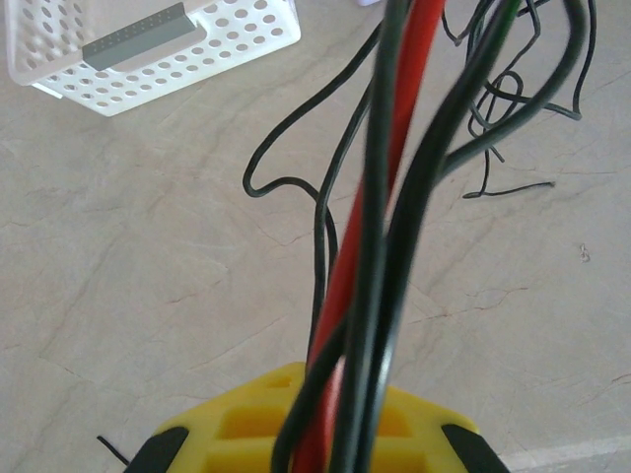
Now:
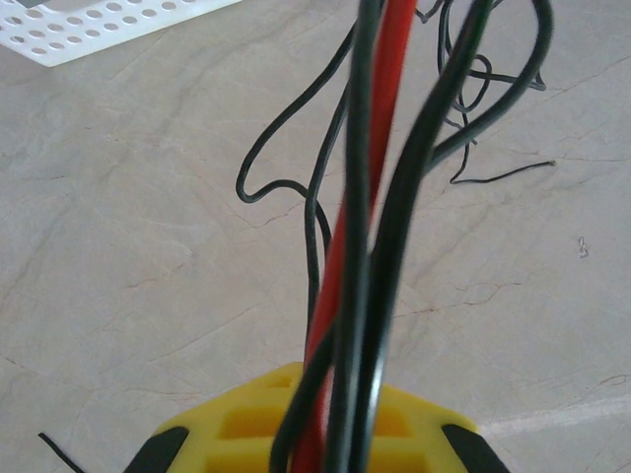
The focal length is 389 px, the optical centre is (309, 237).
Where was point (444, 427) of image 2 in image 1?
on the gripper
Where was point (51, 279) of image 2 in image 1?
[105, 297]
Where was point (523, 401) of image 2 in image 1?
[537, 400]
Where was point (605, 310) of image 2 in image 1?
[611, 311]
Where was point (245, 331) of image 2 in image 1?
[276, 339]
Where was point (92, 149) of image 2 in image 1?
[142, 183]
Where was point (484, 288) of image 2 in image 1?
[493, 293]
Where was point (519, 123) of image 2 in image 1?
[516, 144]
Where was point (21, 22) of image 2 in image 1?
[91, 82]
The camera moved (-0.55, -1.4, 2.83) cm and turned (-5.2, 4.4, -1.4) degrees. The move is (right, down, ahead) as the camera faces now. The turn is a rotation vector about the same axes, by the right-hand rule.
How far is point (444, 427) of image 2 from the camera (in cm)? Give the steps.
In image 1: it moves with the camera, so can't triangulate
Estimated depth ≈ 6.3 cm
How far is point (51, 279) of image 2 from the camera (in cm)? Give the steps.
In image 1: (105, 297)
Lens distortion: small
With the camera's turn undone = (105, 297) rotated by (5.2, -4.4, 1.4) degrees = (66, 258)
Shift in y = 258 − 279 = -21 px
Pixels from centre = 258 − 237 = 21 px
Depth = (focal length × move down − pixels from centre × move ahead) / shift = (389 × (-1.4) − 21 × 2.83) / (-21) = (-544.6 − 59.43) / (-21) = -604.03 / (-21) = 28.8 cm
